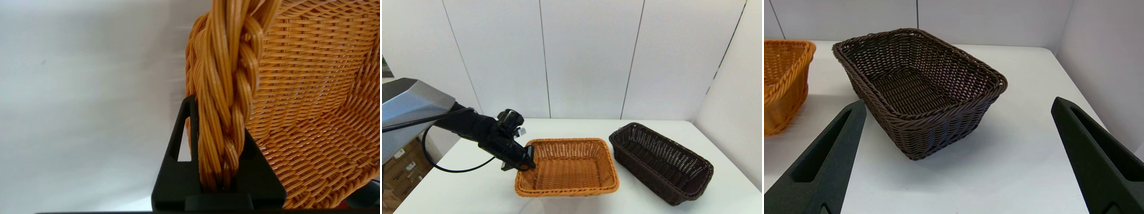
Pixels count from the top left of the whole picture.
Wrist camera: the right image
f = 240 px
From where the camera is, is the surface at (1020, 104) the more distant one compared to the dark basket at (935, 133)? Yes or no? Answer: Yes.
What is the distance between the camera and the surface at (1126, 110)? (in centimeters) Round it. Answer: Its depth is about 45 cm.
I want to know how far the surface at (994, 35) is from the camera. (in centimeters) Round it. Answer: It's about 70 cm away.
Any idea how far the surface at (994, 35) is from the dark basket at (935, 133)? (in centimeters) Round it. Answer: About 47 cm apart.
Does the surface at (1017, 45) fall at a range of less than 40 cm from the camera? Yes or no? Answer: No.
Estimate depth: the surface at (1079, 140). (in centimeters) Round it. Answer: 10 cm from the camera.
